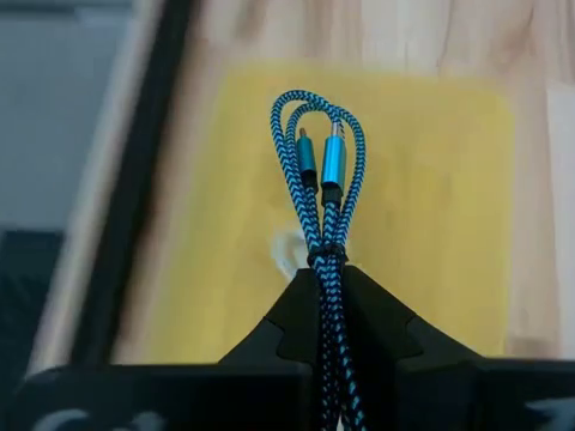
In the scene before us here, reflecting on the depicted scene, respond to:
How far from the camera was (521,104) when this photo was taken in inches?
8.75

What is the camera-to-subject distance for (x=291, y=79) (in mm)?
245

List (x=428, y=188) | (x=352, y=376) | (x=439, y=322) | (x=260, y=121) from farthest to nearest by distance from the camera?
(x=260, y=121)
(x=428, y=188)
(x=439, y=322)
(x=352, y=376)

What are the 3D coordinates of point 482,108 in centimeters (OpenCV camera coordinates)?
(11.3, -6.2, 22.5)

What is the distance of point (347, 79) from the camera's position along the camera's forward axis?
0.240 meters

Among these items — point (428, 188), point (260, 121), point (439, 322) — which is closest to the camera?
point (439, 322)

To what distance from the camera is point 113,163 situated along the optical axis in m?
0.227

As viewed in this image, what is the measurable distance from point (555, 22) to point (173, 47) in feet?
0.778

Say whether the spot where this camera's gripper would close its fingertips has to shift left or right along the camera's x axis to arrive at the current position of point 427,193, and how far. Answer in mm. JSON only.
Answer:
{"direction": "right", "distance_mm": 67}

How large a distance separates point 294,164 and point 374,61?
0.154 meters

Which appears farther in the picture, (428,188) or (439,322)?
(428,188)

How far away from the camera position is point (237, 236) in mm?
218

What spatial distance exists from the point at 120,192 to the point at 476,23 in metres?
0.240

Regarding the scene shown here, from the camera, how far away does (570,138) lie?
21.3 cm

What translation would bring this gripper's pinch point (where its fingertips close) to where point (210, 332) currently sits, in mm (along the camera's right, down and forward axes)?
(-51, 42, 96)

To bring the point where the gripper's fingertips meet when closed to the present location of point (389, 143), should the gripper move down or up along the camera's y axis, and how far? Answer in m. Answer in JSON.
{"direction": "up", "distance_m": 0.062}

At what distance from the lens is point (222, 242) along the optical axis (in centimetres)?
21.8

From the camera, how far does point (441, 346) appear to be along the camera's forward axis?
6.3 centimetres

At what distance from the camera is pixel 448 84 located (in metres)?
0.231

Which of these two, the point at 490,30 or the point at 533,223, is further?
the point at 490,30

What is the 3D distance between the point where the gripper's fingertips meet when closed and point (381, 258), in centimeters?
10.5

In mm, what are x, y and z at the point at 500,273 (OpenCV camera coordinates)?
(109, 30, 197)

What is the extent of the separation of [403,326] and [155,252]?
7.04 inches

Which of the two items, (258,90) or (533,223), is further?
(258,90)

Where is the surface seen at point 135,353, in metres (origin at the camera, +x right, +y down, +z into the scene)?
(-0.081, 0.074, 0.206)

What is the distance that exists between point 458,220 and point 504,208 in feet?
0.084

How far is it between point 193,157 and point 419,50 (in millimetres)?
155
